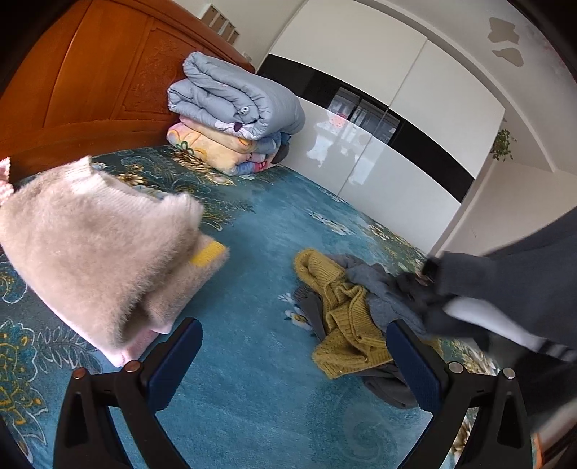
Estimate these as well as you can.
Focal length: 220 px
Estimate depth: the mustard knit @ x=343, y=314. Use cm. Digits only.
34.8
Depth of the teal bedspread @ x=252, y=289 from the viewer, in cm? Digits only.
39.0
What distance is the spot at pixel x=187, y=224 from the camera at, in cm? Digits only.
23.2
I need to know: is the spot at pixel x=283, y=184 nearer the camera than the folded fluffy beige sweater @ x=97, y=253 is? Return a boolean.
False
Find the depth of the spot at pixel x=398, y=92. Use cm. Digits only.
127.6
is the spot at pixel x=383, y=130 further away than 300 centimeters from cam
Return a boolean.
False
